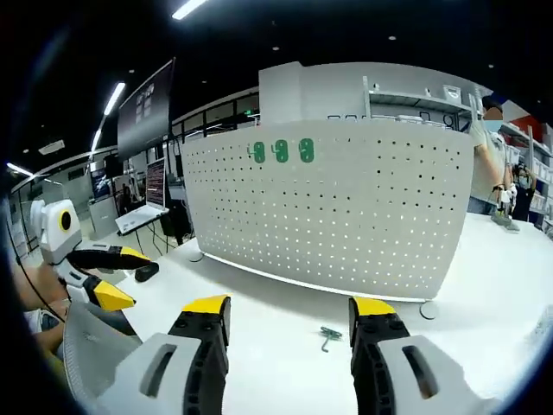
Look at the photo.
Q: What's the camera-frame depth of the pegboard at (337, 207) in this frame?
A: I'd estimate 0.329 meters.
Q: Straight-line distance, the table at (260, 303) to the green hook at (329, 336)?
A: Around 0.174 meters.
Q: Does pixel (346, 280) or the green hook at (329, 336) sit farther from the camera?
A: Pixel (346, 280) is the more distant one.
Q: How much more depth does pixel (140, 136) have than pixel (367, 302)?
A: That's about 0.483 meters.
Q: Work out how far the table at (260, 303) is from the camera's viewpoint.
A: About 0.376 meters from the camera.
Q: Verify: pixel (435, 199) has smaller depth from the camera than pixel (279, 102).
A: Yes.
